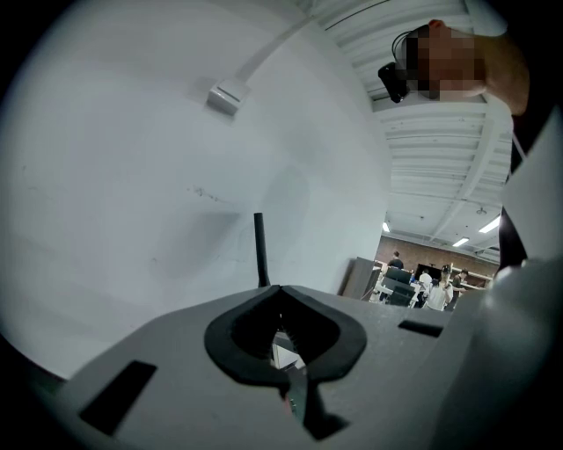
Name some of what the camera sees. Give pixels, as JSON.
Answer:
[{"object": "nozzle", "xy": [259, 250]}]

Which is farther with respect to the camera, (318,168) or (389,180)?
(389,180)

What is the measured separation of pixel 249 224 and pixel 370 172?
1.148 metres

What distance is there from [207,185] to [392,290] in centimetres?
429.8

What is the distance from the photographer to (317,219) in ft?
1.904

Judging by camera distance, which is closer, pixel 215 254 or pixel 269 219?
pixel 215 254

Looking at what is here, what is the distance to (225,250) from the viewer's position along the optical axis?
0.351 m

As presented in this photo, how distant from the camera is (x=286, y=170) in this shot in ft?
1.412

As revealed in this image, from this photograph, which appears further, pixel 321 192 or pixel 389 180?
pixel 389 180

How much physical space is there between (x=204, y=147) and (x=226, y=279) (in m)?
0.367

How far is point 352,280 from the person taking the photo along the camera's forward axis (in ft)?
2.872

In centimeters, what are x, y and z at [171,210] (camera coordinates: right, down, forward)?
(-24.8, -3.1, 25.2)

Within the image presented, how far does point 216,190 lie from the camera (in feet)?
1.018

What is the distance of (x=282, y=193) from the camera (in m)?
0.439

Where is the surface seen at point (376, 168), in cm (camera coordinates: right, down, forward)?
(92.5, -54.5, 107.2)

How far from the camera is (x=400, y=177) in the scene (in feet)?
6.745

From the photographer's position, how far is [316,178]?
53.1 centimetres

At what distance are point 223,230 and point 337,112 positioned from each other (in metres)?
0.816
